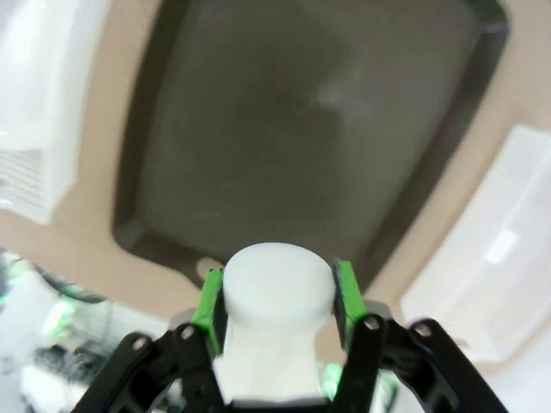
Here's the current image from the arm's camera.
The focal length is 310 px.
(1) How far apart, point to point, are the tray near <302, 128> and the point at <495, 349> (mm)? If it isn't there, say 'NOT_FOUND'.
Solution: roughly 462mm
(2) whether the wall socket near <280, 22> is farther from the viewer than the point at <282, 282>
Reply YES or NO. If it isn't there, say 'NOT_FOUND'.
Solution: NOT_FOUND
